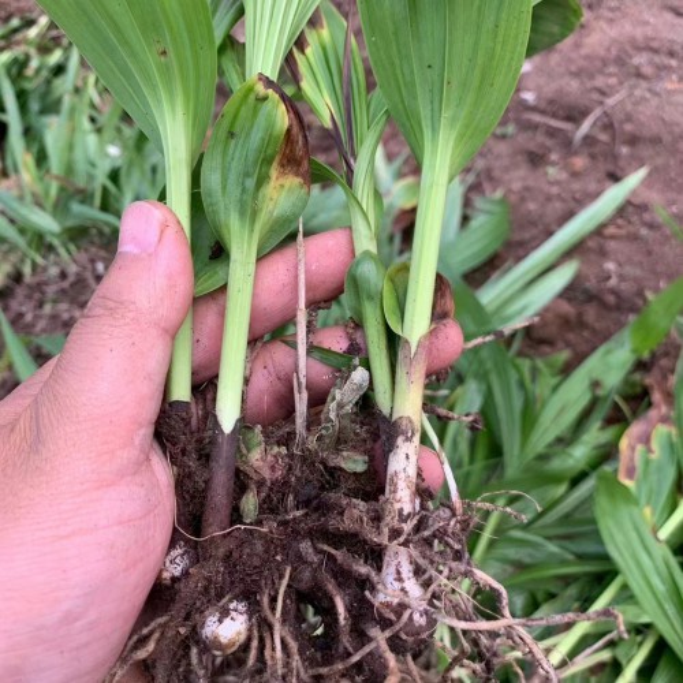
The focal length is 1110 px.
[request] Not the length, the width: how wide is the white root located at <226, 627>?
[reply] 1.2 cm
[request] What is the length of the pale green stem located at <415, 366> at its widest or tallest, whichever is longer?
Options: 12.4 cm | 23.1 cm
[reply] 12.4 cm
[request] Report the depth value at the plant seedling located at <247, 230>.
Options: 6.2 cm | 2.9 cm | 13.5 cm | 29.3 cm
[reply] 29.3 cm
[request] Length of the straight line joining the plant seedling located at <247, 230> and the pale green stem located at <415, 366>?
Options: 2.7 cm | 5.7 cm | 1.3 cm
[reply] 5.7 cm
